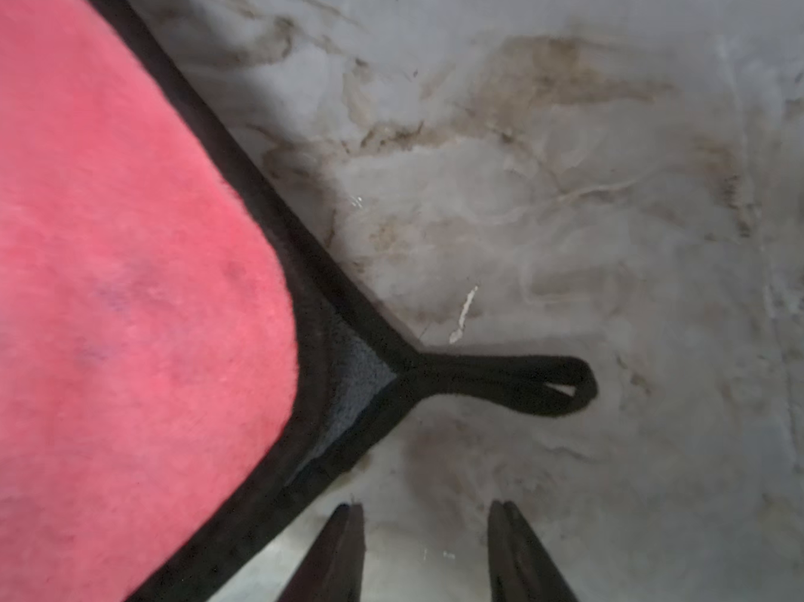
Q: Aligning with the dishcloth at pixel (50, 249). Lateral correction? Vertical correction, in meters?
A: 0.092 metres left, 0.054 metres up
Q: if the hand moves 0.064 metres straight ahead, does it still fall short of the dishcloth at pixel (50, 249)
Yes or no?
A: no
